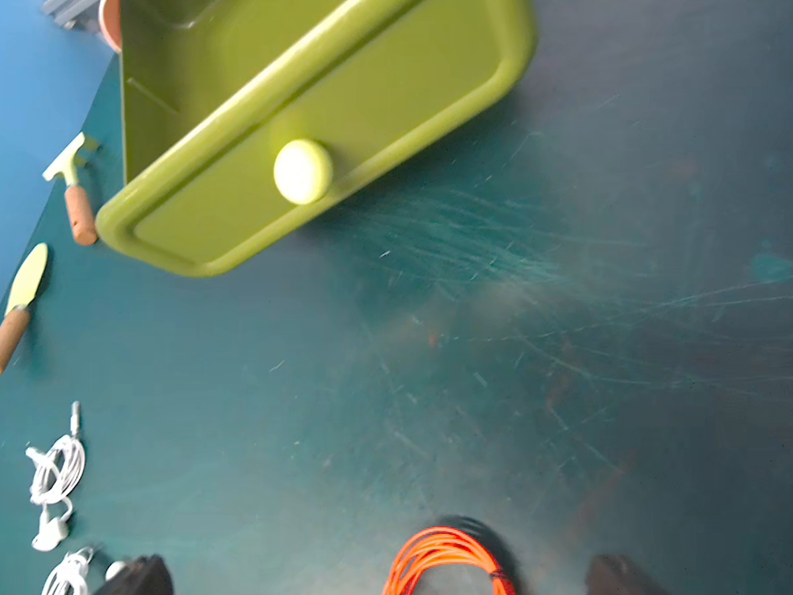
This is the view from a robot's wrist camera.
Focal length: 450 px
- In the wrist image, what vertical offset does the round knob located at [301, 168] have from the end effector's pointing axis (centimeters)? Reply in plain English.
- Moving 6.4 cm up aligns it.
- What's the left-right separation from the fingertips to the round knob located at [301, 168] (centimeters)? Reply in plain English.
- Roughly 2.7 cm to the left for the round knob located at [301, 168].
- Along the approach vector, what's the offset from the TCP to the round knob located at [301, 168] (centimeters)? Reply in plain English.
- About 12.7 cm, forward only.
